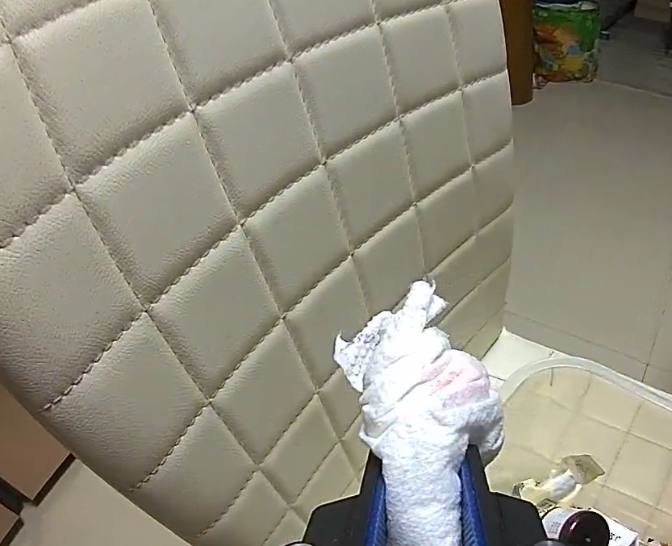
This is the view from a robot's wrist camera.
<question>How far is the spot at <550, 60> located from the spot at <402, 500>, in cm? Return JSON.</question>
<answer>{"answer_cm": 257}</answer>
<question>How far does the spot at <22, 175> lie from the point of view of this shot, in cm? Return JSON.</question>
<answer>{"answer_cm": 15}</answer>
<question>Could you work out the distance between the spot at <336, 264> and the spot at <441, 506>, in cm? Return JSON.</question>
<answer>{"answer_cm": 21}</answer>
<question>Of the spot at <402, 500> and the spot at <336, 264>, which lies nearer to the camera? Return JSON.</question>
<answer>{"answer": "spot at <402, 500>"}</answer>
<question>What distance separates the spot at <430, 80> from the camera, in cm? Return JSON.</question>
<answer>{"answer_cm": 31}</answer>
